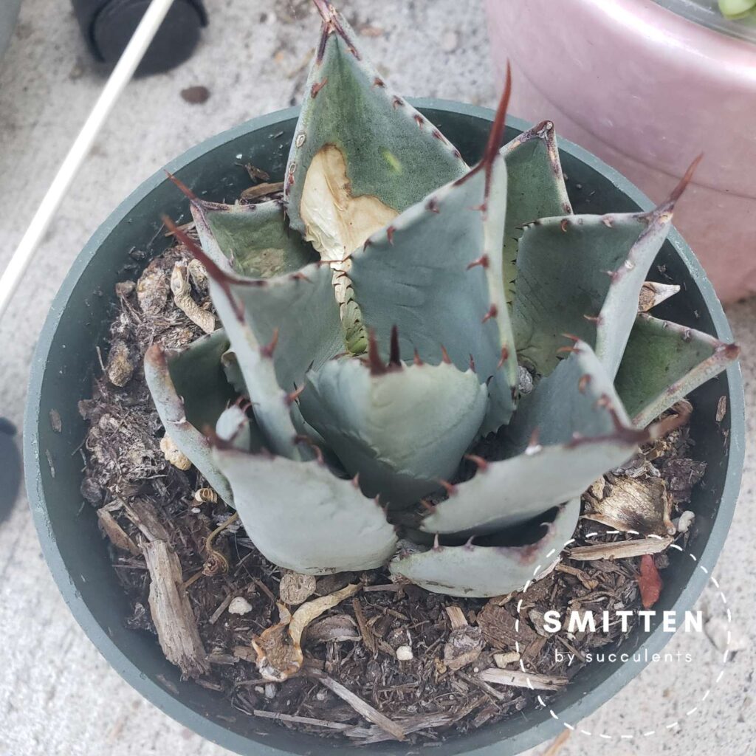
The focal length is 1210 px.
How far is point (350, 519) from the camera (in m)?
0.226
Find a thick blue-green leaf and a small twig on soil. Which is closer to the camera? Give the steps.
Thick blue-green leaf: at (446, 279), depth ≈ 24.2 cm
Small twig on soil: at (172, 610), depth ≈ 28.3 cm
Comparison: 24.2 < 28.3
Closer to the camera: thick blue-green leaf
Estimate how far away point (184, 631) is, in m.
0.283
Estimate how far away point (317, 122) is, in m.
0.264
